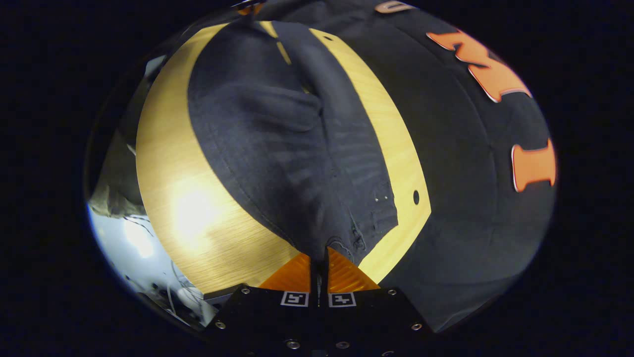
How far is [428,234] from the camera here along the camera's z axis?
1.684 ft

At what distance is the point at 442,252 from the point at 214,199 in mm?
753

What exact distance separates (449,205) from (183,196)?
79.2 centimetres

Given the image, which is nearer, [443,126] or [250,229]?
[250,229]

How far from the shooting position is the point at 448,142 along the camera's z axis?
43.2 centimetres

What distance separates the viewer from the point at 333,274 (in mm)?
89

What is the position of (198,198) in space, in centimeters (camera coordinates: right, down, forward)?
(-14.0, 2.1, 14.7)

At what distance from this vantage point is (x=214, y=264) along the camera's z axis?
0.454 feet

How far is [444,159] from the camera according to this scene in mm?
468

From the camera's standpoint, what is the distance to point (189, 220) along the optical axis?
13.6 cm

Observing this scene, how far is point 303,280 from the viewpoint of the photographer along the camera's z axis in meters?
0.083

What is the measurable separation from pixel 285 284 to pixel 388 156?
385 millimetres

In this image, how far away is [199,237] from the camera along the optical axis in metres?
0.138

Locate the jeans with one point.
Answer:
(277, 148)

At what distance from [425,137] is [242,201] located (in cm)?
64.2

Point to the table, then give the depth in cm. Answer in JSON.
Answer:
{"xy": [198, 218], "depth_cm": 14.2}

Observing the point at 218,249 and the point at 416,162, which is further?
the point at 416,162

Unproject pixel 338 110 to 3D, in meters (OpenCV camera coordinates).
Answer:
(0.039, -0.155, 0.272)

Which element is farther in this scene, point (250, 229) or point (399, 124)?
point (399, 124)
